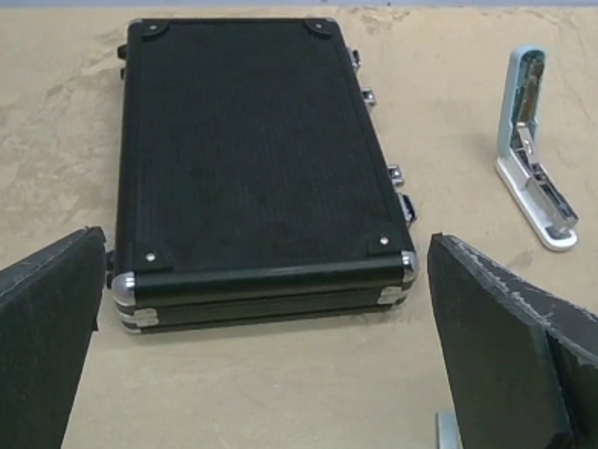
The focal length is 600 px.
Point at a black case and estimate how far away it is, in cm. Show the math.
Location: (252, 158)
Edge pixels: (120, 176), (402, 174)
Size in pixels = sqrt((402 - 120)^2 + (176 - 174)^2) = 282 px
Actual size ≈ 22.1 cm
Depth = focal length * actual size / size in pixels = 600 * 22.1 / 282 = 47.0 cm
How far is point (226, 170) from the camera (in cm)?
44.3
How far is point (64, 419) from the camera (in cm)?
12.2
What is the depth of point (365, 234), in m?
0.415
